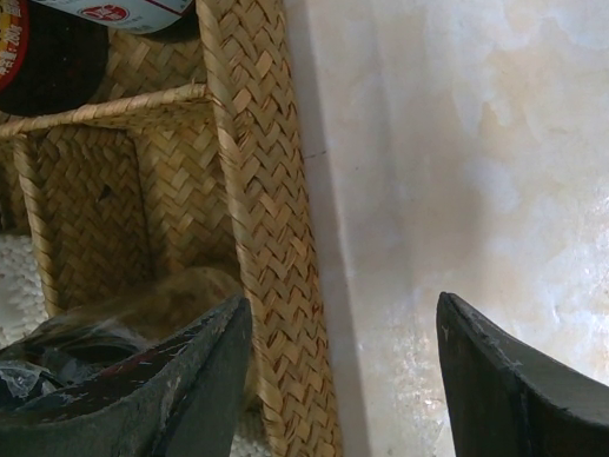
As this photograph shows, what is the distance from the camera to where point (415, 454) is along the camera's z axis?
0.710ft

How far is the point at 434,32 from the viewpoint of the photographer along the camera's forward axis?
194mm

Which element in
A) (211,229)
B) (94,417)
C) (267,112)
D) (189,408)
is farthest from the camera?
(211,229)

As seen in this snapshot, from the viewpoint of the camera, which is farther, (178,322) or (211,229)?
(211,229)

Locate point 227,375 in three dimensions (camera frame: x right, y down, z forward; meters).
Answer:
(-0.018, 0.034, 0.121)

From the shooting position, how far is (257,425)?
0.228 m

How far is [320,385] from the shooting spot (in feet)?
0.676

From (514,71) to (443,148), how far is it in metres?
0.039

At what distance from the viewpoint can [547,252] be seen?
18.8cm

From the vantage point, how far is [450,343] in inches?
4.97

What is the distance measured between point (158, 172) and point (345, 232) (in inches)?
3.67

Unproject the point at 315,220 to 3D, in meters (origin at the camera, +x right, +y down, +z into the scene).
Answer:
(0.005, -0.003, 0.220)

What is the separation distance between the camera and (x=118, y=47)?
24.3 cm

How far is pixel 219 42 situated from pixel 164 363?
109 mm

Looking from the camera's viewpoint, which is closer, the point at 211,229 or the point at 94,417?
the point at 94,417

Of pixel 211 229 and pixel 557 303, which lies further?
pixel 211 229

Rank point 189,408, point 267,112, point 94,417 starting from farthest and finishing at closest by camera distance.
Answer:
point 267,112
point 189,408
point 94,417

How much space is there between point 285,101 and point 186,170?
0.218ft

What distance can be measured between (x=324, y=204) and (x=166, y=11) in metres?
0.094

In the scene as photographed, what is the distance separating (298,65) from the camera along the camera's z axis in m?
0.215

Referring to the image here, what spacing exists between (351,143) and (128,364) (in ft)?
0.457

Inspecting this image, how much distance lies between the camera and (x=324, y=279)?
221mm

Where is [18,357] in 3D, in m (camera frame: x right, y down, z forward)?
(-0.073, 0.033, 0.137)
